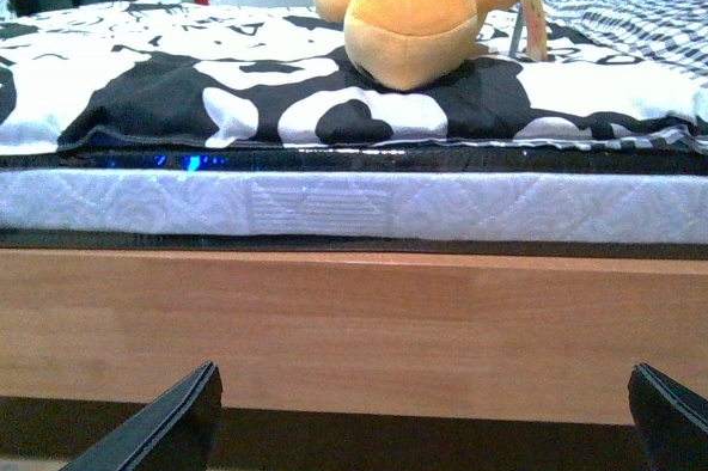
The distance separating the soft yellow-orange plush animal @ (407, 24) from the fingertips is 310mm.
